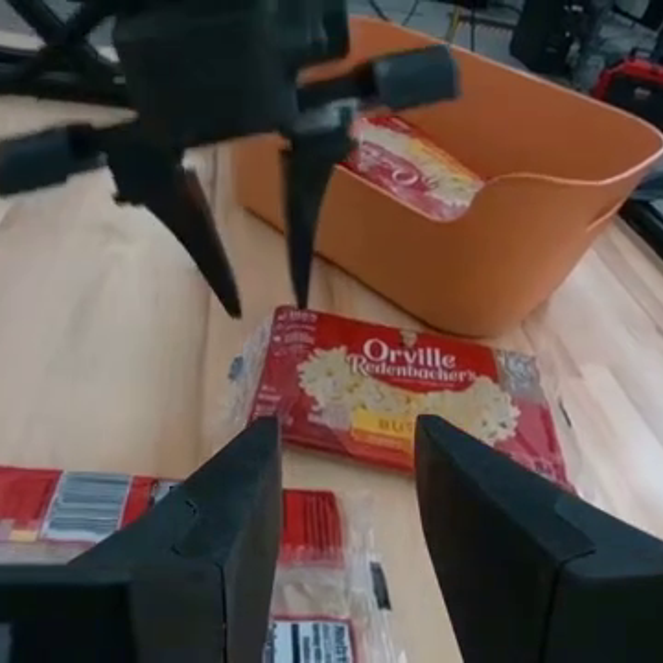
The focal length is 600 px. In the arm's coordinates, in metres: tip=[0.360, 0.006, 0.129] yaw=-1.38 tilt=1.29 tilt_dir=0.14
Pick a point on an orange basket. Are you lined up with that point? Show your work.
Orange basket: at (562, 153)
Going straight down, the gripper lands: below the picture
Gap right in the picture ≈ 0.190 m
Gap up in the picture ≈ 0.343 m
Picture right, in the arm's axes = (cos(yaw), sin(yaw)) = (cos(-1.38), sin(-1.38)) = (0.190, -0.982)
Picture up, in the arm's axes = (-sin(yaw), cos(yaw)) = (0.982, 0.190)
Move = gap right × picture right + gap up × picture up = 0.190 × (0.190, -0.982) + 0.343 × (0.982, 0.190) = (0.373, -0.121) m
Goal = tip + move = (0.360, 0.006) + (0.373, -0.121) = (0.733, -0.115) m
Length of the move = √(0.373² + (-0.121)²) = 0.392 m
Lined up (within 0.02 m)? 0.392 ≥ 0.02, so no
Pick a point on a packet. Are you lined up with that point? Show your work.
Packet: at (341, 374)
Going straight down, the gripper lands: below the picture
Gap right in the picture ≈ 0.032 m
Gap up in the picture ≈ 0.159 m
Picture right, in the arm's axes = (cos(yaw), sin(yaw)) = (cos(-1.38), sin(-1.38)) = (0.190, -0.982)
Picture up, in the arm's axes = (-sin(yaw), cos(yaw)) = (0.982, 0.190)
Move = gap right × picture right + gap up × picture up = 0.032 × (0.190, -0.982) + 0.159 × (0.982, 0.190) = (0.162, -0.001) m
Goal = tip + move = (0.360, 0.006) + (0.162, -0.001) = (0.522, 0.005) m
Length of the move = √(0.162² + (-0.001)²) = 0.162 m
Lined up (within 0.02 m)? 0.162 ≥ 0.02, so no
